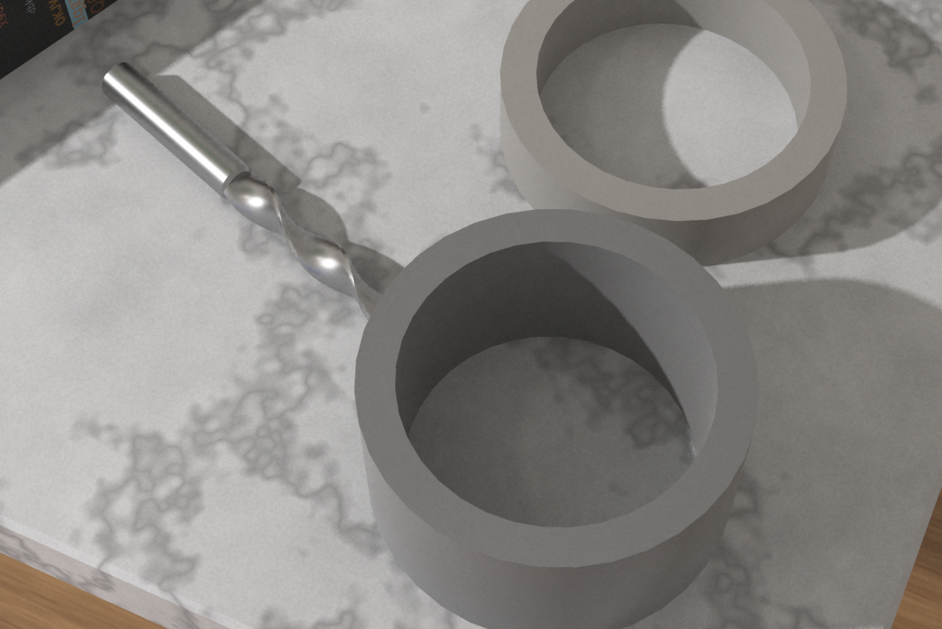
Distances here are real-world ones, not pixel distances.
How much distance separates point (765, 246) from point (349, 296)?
11.6 cm

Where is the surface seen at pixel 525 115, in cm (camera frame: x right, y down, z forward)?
(1.5, -5.5, 48.3)

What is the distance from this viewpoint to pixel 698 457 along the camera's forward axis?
1.327 feet

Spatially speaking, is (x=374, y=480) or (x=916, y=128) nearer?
(x=374, y=480)

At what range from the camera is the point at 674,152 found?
50.5 centimetres

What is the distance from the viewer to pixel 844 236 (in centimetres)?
49.0

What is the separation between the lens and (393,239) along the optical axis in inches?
19.36

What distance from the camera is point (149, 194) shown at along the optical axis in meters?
0.500

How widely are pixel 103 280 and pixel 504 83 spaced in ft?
0.405

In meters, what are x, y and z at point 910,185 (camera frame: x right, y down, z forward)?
(0.124, -0.037, 0.499)

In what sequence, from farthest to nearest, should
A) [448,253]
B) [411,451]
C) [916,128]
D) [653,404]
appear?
1. [916,128]
2. [653,404]
3. [448,253]
4. [411,451]

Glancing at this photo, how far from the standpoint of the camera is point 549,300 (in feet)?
1.506

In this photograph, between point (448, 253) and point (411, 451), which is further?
point (448, 253)

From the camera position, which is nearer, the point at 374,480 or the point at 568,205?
the point at 374,480

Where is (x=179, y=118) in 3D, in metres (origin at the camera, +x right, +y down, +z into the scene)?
(-0.082, -0.056, 0.499)

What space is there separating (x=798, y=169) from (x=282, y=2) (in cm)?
16.7

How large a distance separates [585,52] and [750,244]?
0.083 metres

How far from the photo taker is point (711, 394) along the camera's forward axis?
1.398ft

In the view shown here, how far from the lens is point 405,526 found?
0.412 metres

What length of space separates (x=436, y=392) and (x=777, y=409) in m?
0.090

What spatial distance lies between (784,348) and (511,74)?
106 mm

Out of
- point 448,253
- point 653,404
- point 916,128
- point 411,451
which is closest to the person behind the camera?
point 411,451

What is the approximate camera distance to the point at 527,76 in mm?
489
